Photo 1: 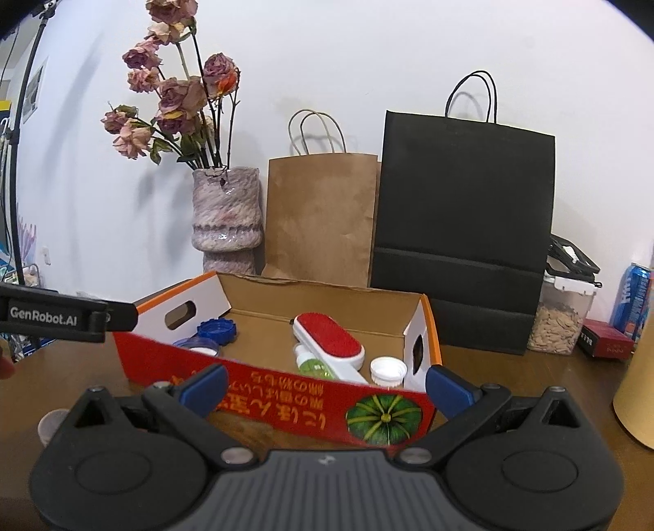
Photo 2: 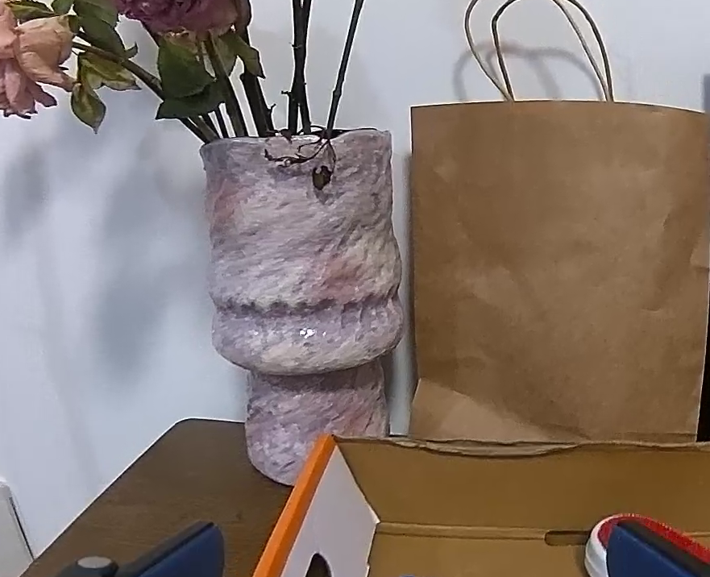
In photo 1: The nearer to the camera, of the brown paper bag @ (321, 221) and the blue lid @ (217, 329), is the blue lid.
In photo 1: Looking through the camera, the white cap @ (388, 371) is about 12.6 inches away.
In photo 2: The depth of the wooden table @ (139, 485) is 16.4 inches.
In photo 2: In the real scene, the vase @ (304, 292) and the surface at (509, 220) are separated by 5.5 inches, point to point.
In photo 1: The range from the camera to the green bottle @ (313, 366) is 11.8 inches.
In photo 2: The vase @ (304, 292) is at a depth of 13.9 inches.
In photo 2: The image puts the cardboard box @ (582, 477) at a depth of 12.6 inches.
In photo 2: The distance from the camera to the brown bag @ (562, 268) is 14.5 inches.
